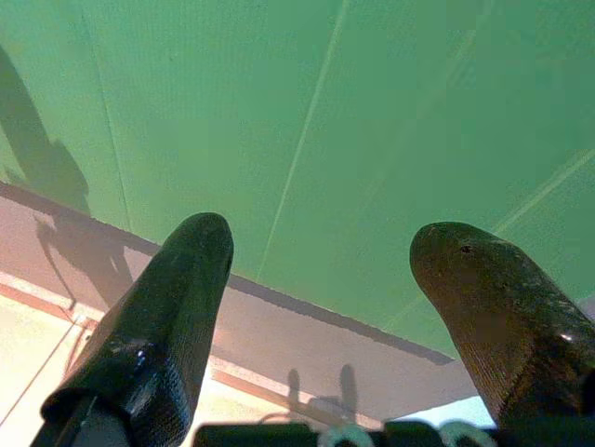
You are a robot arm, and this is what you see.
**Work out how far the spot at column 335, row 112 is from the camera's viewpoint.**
Roughly 163 mm

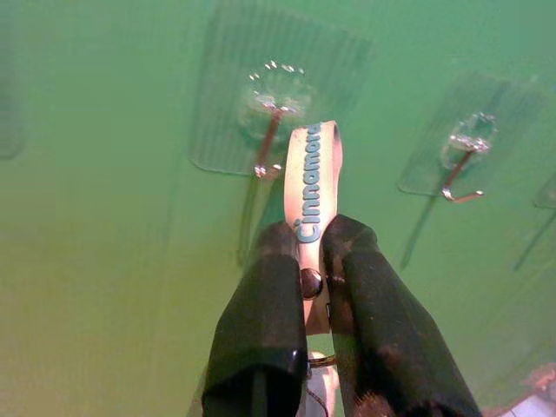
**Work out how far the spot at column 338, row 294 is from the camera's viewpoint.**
Roughly 74 mm

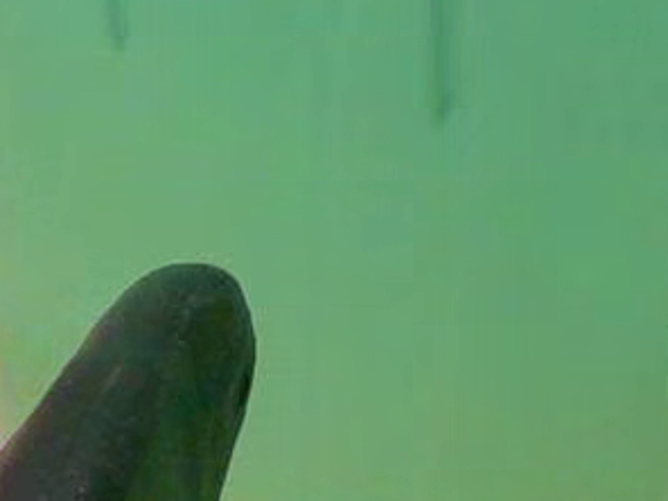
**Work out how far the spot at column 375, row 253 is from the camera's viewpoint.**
Roughly 254 mm

